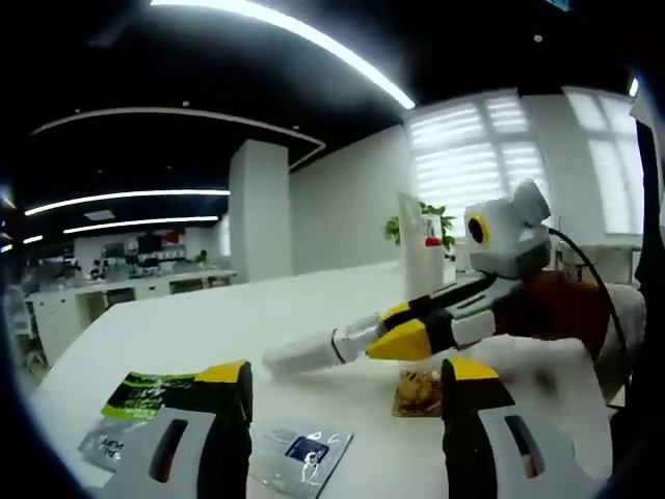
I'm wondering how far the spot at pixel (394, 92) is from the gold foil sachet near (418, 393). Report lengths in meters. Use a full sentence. The straight-line distance between the gold foil sachet near (418, 393) and the spot at pixel (394, 92) is 2.52 m.
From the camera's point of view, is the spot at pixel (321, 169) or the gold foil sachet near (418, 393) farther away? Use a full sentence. Between the gold foil sachet near (418, 393) and the spot at pixel (321, 169), the more distant from the lens is the spot at pixel (321, 169).
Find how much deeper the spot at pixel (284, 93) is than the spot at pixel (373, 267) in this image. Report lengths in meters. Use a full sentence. Seen from the camera, the spot at pixel (284, 93) lies further off than the spot at pixel (373, 267) by about 0.54 m.
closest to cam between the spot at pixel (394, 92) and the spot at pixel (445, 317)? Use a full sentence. Of the spot at pixel (394, 92) and the spot at pixel (445, 317), the camera is closer to the spot at pixel (445, 317).
